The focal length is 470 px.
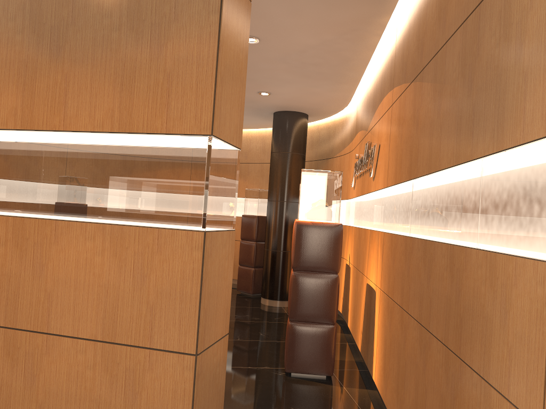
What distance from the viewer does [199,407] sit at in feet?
6.63

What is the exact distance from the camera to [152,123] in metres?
2.05

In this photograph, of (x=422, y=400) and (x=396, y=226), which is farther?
(x=396, y=226)

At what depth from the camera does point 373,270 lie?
467 cm

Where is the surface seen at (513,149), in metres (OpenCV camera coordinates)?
(0.91, -0.21, 1.79)

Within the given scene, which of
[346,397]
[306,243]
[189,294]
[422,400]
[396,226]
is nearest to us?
[189,294]

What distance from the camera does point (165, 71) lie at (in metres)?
2.04

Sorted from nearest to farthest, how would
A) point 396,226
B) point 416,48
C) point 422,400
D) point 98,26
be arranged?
point 98,26
point 422,400
point 416,48
point 396,226

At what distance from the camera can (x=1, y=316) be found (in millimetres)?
2188

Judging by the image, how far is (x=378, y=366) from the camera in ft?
13.4

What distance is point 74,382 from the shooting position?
2086 mm

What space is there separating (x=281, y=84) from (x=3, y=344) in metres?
5.02

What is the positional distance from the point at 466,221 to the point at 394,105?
2.16 m

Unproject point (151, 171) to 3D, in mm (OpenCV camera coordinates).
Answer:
(-524, -144, 2044)

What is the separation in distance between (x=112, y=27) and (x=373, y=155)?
3358 millimetres

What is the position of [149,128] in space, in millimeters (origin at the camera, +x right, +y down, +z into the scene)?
(-537, -331, 2048)

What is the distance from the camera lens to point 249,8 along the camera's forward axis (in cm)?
235

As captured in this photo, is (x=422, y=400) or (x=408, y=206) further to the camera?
(x=408, y=206)

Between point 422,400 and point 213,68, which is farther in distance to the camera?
point 422,400

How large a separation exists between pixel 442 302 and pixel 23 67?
2.37 m

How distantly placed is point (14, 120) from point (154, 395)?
141 centimetres

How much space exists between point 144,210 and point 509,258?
1470mm

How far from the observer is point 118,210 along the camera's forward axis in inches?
81.7
